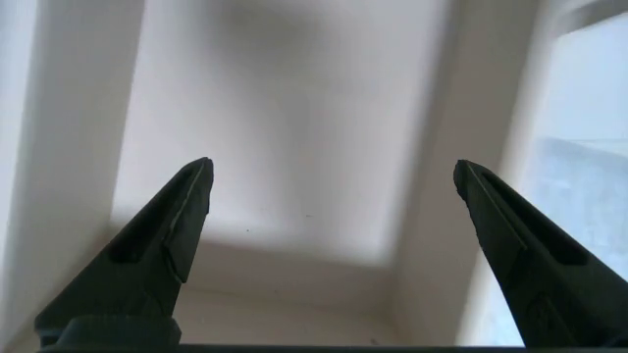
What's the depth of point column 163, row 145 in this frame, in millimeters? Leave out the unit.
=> 337
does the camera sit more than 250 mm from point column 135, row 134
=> yes
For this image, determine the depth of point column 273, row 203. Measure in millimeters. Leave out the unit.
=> 367
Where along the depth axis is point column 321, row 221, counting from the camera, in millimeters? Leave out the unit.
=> 378
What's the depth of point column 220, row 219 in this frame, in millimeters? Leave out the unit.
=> 360
